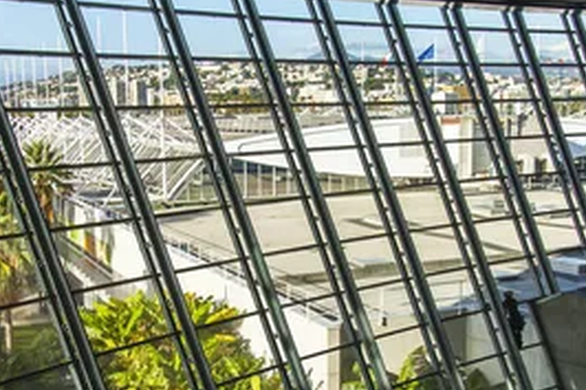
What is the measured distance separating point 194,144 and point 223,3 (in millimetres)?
2213

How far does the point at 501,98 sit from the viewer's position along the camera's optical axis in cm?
1769

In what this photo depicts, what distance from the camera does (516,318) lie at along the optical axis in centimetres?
1520

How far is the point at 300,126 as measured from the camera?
47.1 feet

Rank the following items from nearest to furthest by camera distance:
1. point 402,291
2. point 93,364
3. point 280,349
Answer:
point 93,364
point 280,349
point 402,291

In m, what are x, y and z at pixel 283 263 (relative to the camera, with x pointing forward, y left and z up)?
(22.85, 0.25, -1.69)

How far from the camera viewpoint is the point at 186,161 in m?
13.1

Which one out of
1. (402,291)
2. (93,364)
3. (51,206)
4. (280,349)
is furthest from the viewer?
(51,206)

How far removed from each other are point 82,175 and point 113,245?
49.3 inches

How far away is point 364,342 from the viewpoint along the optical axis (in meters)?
13.4

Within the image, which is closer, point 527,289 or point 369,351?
point 369,351

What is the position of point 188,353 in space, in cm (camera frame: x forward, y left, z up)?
(1109, 126, -191)

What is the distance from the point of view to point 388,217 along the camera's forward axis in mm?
14662

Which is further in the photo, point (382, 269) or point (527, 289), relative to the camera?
point (382, 269)

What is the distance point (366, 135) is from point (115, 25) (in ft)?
14.7

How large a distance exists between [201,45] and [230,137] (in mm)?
1470

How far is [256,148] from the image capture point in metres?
14.1

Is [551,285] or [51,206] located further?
[51,206]

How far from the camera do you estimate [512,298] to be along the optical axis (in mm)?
15459

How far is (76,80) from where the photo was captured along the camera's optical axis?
38.9 ft

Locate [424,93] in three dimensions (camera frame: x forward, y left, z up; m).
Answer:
(16.12, -2.21, 1.70)

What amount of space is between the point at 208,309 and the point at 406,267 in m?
4.86

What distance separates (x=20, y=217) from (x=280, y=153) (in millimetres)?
4847
